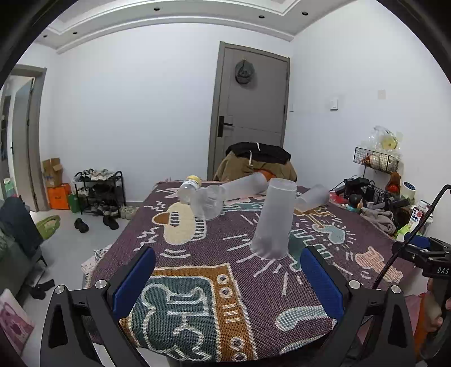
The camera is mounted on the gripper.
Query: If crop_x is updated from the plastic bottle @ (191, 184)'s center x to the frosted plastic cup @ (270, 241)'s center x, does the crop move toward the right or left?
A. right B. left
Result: A
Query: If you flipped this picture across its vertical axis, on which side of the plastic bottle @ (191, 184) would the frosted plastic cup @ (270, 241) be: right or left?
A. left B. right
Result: A
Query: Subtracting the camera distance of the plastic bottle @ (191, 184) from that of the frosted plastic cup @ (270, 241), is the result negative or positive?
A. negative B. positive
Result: A
